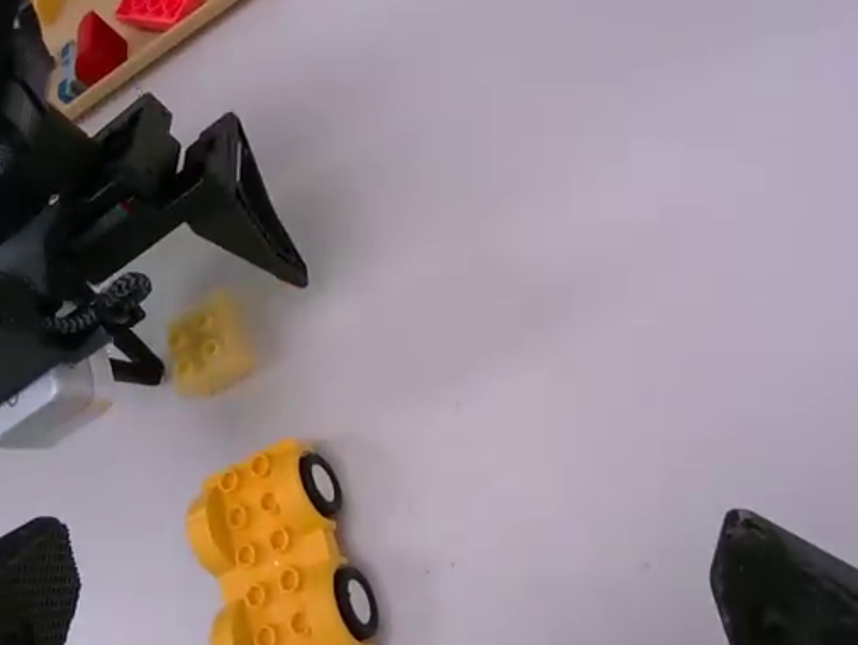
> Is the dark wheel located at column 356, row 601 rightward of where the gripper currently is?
no
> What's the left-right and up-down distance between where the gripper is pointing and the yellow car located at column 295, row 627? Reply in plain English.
I'd say 3.6cm to the left and 14.5cm down.
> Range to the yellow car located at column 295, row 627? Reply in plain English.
I'd say 25.1cm.
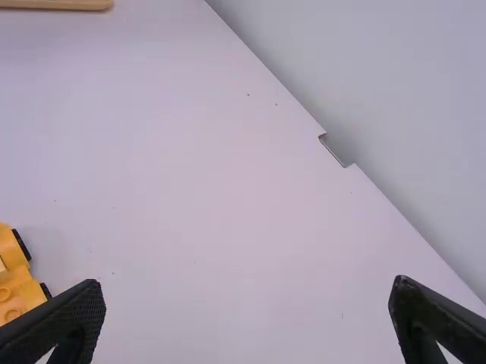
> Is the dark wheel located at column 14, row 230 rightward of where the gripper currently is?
no
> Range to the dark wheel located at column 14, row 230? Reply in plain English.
I'd say 21.5cm.
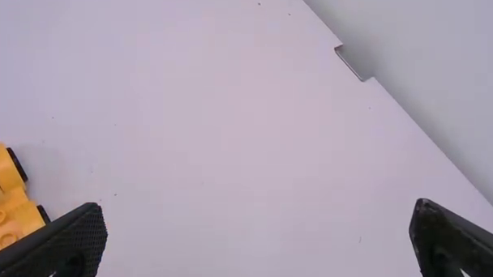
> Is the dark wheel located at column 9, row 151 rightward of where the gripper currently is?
no
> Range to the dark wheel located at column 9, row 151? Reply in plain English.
I'd say 21.4cm.
